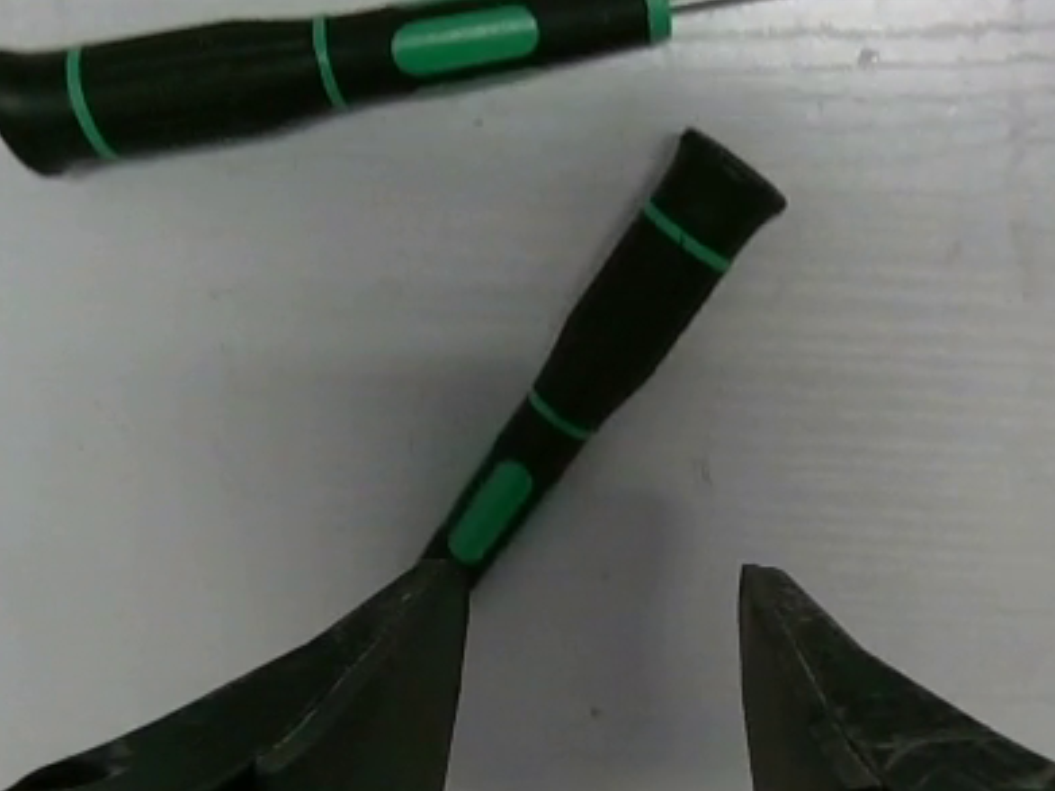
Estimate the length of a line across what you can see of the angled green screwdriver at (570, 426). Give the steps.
True size ≈ 8.2 cm
Endpoints: (478, 573), (739, 160)
Size in pixels = √((739 - 478)² + (573 - 160)²) = 489 px
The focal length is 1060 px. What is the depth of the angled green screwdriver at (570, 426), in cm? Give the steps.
Depth = focal length · true size / size in pixels = 1060 · 8.2 / 489 = 17.8 cm
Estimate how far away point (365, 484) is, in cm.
18.6
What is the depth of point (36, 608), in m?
0.196
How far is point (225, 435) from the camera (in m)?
0.183
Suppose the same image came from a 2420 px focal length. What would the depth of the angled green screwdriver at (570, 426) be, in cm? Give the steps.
Depth = focal length · true size / size in pixels = 2420 · 8.2 / 489 = 40.6 cm
